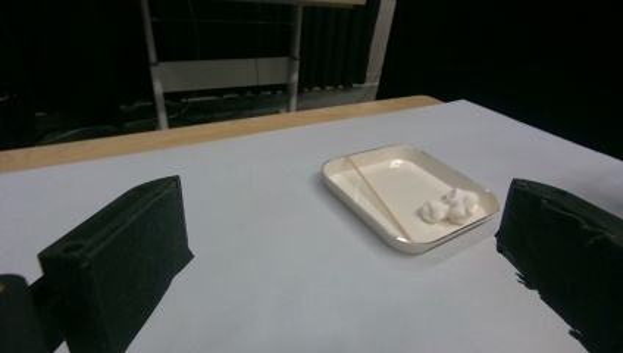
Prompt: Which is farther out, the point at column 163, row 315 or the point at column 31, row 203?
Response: The point at column 31, row 203.

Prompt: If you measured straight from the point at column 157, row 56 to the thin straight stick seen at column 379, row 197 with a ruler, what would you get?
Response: 1551 mm.

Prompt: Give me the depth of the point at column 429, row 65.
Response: 1211 mm.

